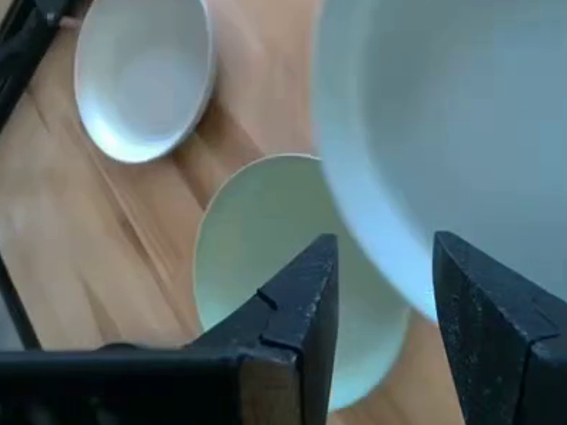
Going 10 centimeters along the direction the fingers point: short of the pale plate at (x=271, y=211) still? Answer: yes
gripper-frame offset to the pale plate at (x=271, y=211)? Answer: 7.0 centimeters to the left / 11.1 centimeters down / 25.8 centimeters forward
